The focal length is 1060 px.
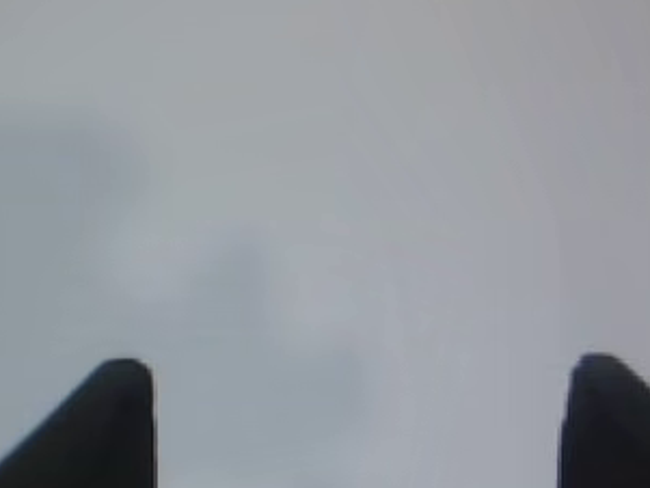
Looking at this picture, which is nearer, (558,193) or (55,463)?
(55,463)

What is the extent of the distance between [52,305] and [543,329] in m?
0.165

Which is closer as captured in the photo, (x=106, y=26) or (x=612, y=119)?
(x=612, y=119)

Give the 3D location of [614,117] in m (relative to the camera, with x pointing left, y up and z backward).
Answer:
(-0.096, 0.042, -0.350)

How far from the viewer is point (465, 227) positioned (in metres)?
0.350

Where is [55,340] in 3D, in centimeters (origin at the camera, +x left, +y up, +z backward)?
(9.1, -3.2, -36.5)

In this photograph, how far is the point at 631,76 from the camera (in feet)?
1.154

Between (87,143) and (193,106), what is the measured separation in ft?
0.132

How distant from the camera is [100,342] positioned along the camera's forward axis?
1.189ft

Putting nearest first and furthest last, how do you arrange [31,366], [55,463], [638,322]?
[55,463] < [638,322] < [31,366]

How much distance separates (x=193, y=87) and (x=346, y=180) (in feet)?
0.218

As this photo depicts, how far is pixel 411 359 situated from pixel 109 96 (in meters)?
0.144

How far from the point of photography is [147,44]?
1.259 ft

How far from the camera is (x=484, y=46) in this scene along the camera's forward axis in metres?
0.362

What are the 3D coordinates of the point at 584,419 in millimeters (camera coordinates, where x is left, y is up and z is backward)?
(-26, -17, -107)

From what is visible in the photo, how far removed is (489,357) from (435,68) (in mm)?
100

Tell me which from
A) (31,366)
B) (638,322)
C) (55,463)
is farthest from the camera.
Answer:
(31,366)

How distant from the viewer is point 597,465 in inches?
4.12

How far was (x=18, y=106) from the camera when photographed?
1.270 ft

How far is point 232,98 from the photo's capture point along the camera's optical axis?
37.4 centimetres

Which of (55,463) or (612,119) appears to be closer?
(55,463)

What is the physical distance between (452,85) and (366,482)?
134mm

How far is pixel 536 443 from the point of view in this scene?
0.333 metres
